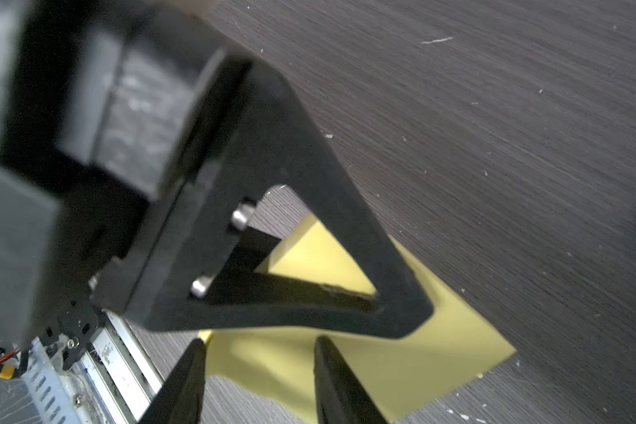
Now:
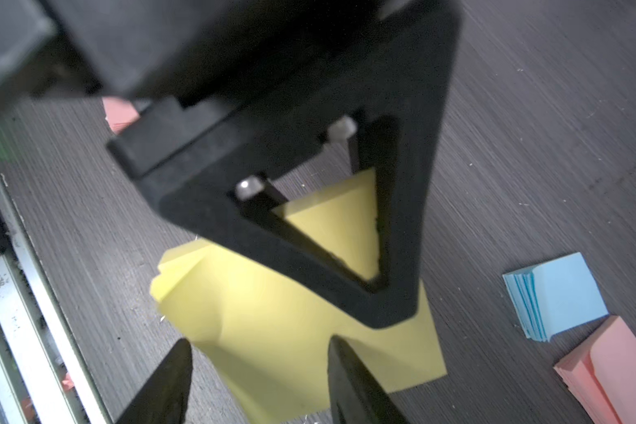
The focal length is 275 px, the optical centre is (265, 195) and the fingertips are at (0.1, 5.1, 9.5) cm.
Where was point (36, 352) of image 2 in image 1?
[143, 404]
